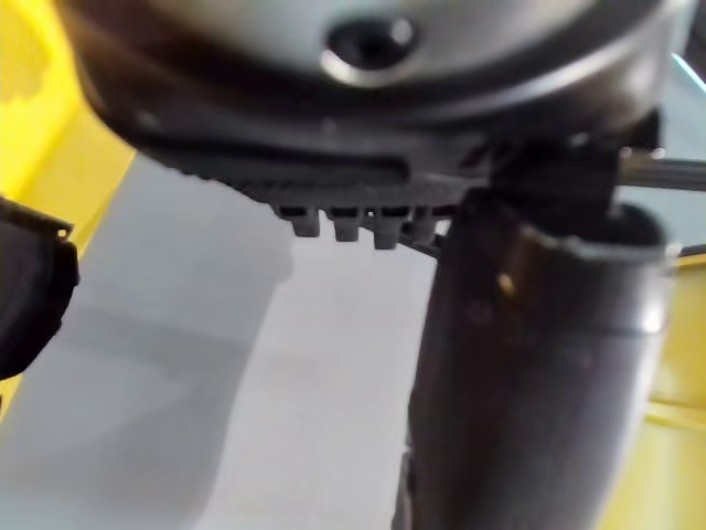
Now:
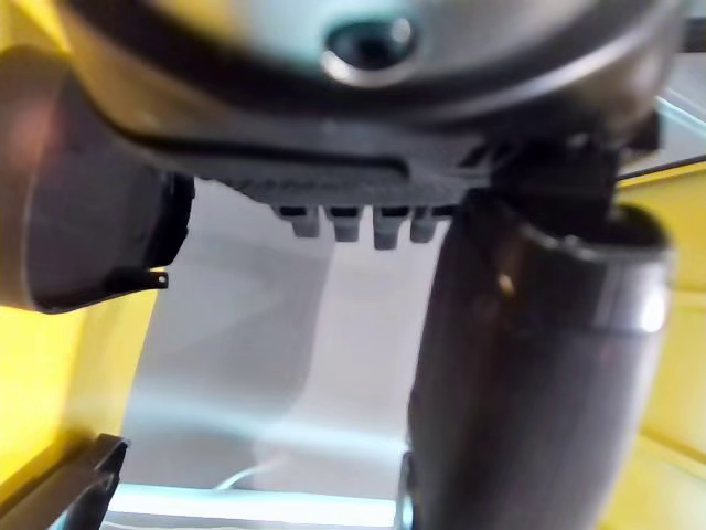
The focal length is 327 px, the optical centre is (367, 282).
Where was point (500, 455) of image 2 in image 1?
on the gripper
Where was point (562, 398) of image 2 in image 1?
on the gripper
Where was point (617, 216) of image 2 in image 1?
on the gripper
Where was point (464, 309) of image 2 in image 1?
on the gripper
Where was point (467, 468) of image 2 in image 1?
on the gripper
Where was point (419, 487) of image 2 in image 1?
on the gripper
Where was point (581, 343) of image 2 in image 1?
on the gripper
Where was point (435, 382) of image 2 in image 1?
on the gripper
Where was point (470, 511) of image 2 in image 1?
on the gripper
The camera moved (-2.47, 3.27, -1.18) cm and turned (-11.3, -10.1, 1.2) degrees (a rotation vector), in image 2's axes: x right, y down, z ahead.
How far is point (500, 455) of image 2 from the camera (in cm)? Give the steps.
Match in image 1: it moves with the camera, so can't triangulate
Depth ≈ 5.6 cm
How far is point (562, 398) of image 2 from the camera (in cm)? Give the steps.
Match in image 1: it moves with the camera, so can't triangulate
Depth ≈ 4.9 cm
